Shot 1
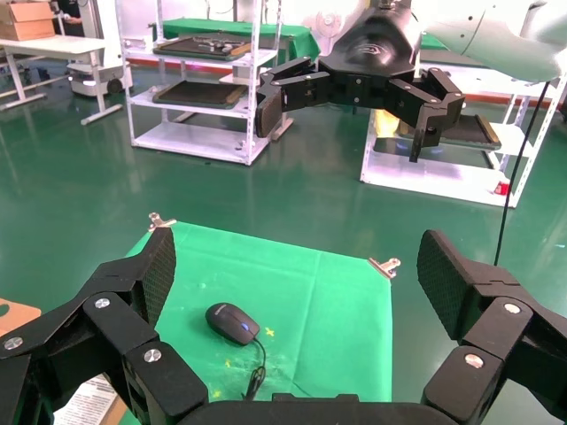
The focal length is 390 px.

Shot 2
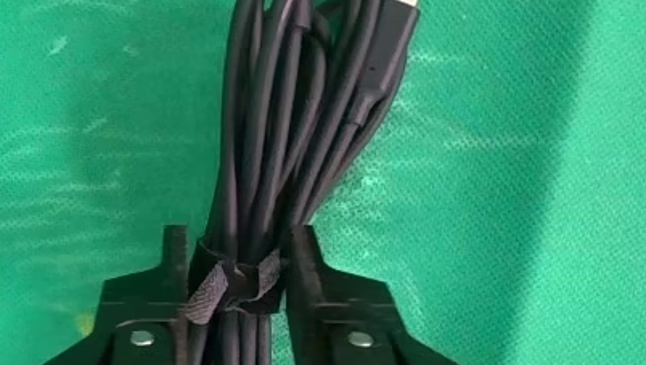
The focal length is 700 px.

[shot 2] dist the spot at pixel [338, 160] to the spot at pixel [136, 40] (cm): 6.2
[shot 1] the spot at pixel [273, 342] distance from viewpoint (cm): 66.1
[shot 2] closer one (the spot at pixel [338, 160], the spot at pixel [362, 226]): spot at pixel [338, 160]
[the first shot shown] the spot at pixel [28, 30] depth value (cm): 301.5
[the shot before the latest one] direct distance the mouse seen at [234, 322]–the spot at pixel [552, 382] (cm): 58.4
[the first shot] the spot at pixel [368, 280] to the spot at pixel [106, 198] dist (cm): 188.8
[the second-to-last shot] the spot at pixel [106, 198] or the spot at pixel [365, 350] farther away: spot at pixel [106, 198]
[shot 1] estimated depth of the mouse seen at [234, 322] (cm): 64.6
